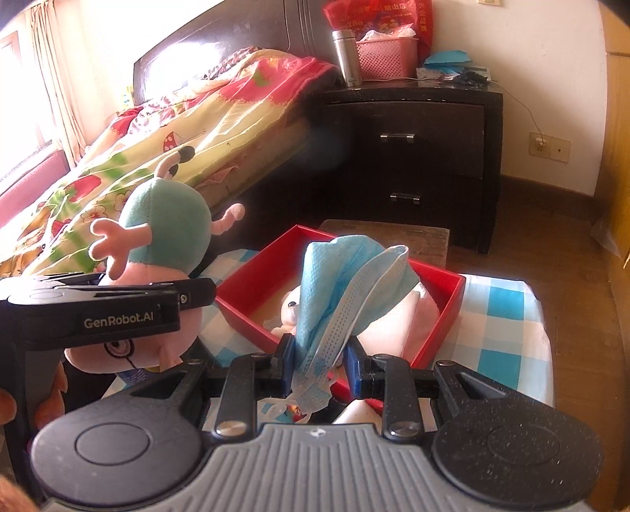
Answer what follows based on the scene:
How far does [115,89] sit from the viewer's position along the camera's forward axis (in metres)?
1.65

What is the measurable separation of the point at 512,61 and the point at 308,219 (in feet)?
3.01

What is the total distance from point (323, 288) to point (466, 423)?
81 millimetres

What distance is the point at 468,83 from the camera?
22.23 inches

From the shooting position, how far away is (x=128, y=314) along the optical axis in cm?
10.2

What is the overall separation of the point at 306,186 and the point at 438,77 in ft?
1.73

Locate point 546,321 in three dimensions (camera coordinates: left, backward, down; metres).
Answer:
(-0.577, -0.566, 0.120)

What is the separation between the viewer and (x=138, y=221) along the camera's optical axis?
166 mm

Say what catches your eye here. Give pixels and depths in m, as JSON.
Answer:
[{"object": "red box", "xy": [252, 288], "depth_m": 0.429}, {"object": "blue face mask", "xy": [347, 284], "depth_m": 0.126}, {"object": "blue-checked cloth", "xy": [500, 315], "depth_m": 0.333}, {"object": "black nightstand", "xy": [414, 158], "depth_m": 0.701}]

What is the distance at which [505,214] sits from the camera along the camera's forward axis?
2.980 ft

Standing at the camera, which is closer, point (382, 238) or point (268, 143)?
point (382, 238)

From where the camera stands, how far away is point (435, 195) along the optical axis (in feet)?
2.44

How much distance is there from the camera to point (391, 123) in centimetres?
66.5

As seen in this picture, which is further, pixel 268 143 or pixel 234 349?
pixel 268 143

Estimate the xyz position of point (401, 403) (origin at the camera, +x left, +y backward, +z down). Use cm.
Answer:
(-2.1, -6.6, 3.2)

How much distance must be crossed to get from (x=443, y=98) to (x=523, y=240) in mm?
545

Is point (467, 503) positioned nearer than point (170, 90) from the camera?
Yes

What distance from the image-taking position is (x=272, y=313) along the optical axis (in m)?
0.43
